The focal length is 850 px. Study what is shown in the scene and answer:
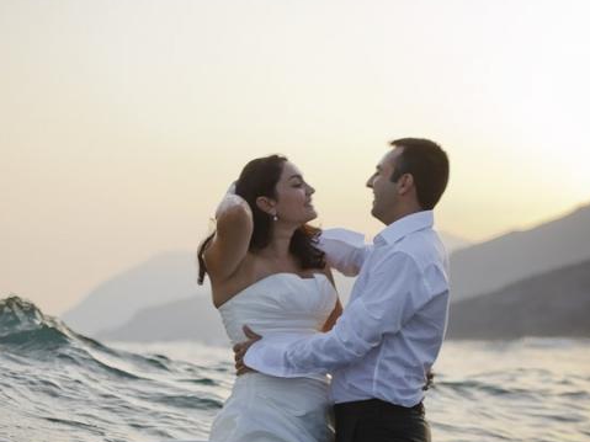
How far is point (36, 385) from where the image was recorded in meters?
8.71

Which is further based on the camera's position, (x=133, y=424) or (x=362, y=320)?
(x=133, y=424)

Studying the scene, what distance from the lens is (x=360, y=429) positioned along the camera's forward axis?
5153 millimetres

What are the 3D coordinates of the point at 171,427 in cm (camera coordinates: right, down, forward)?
(-118, 199, 804)

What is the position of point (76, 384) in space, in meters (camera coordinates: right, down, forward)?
(-2.42, 1.82, 9.27)

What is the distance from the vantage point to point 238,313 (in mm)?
5585

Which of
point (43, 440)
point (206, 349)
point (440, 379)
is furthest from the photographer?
point (206, 349)

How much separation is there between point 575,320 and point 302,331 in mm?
80066

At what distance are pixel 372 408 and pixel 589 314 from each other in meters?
81.3

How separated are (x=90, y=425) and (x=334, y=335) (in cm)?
324

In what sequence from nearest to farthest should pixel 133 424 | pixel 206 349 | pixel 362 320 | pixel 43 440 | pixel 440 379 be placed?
pixel 362 320 < pixel 43 440 < pixel 133 424 < pixel 440 379 < pixel 206 349

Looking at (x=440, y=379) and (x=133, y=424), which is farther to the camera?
(x=440, y=379)

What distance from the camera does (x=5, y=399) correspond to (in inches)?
303

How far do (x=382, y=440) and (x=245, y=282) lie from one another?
137 cm

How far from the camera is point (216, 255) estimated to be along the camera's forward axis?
218 inches

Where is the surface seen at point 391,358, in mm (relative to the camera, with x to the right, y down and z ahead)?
(576, 831, 5122)

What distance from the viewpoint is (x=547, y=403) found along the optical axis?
44.3 ft

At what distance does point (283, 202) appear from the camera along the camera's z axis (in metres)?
5.62

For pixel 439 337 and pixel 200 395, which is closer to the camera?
pixel 439 337

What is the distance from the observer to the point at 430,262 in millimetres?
5084

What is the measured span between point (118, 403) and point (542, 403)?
293 inches

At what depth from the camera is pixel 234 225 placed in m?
5.31

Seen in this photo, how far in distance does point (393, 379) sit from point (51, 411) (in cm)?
383
